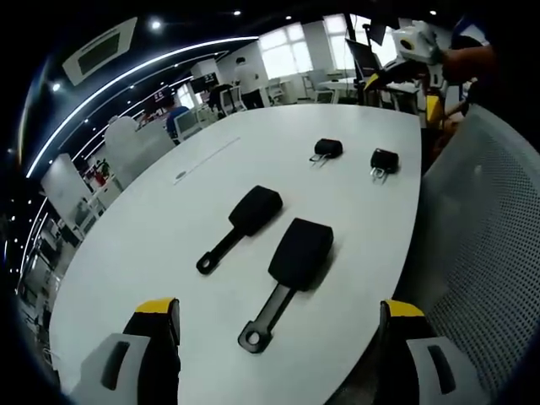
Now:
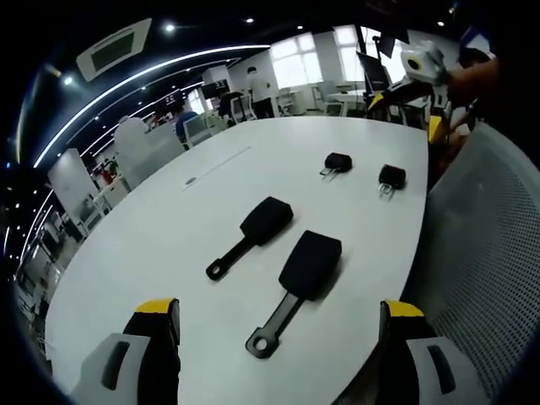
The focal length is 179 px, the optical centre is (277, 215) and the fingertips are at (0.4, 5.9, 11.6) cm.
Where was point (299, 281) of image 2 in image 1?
[290, 271]
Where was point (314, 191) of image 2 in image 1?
[304, 178]
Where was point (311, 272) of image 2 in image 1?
[301, 261]
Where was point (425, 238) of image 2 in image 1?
[421, 223]
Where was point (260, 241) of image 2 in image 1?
[249, 231]
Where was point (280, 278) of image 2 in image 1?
[270, 268]
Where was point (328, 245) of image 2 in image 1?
[319, 233]
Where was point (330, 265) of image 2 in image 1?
[321, 253]
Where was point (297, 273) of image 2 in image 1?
[287, 263]
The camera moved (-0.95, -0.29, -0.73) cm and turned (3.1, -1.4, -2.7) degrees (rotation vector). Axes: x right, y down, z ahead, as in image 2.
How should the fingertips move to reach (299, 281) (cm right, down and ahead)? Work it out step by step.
In image 1: (290, 271)
Lens distortion: small
With the camera's turn undone = (290, 271) rotated by (-3.1, 1.4, 2.7) degrees = (292, 283)
Shift in x = 292 - 299 = -7 px, too small to triangulate
Estimated depth ≈ 17.5 cm
Right of the camera ≈ 2.3 cm
Down from the camera ≈ 6.8 cm
Offset = (right, down, depth) - fingertips = (2.3, 6.8, 17.5) - (0.4, 5.9, 11.6) = (1.9, 0.9, 5.9) cm
Is that point where the fingertips would close? no
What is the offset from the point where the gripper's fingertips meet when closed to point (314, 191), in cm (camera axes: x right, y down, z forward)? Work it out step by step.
In image 1: (304, 178)
Lens distortion: small
With the camera's turn undone = (304, 178) rotated by (-3.1, 1.4, 2.7) degrees = (310, 189)
Shift in x = 310 - 314 = -4 px, too small to triangulate
Estimated depth ≈ 32.1 cm
Right of the camera = (x - centre x) · depth / focal length = (314 - 277) · 32.1 / 179 = 6.6 cm
Down from the camera = (y - centre y) · depth / focal length = (191 - 215) · 32.1 / 179 = -4.3 cm
Offset = (right, down, depth) - fingertips = (6.6, -4.3, 32.1) - (0.4, 5.9, 11.6) = (6.2, -10.2, 20.5) cm
Is that point where the fingertips would close? no
